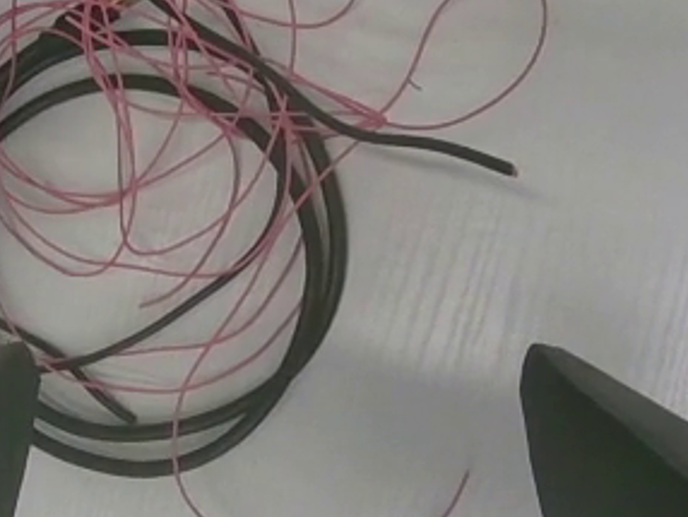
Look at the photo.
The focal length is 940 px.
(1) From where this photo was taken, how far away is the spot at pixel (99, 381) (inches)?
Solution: ~12.6 in
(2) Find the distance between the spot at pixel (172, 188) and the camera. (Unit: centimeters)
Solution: ~32.1 cm
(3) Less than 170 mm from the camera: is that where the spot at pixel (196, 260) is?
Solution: no
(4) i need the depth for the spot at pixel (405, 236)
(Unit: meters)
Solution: ~0.302 m
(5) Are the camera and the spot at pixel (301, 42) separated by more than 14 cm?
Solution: yes
